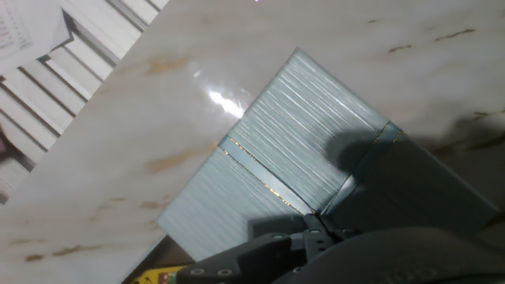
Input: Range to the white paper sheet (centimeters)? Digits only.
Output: 35.6
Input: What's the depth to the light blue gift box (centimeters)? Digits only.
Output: 18.3
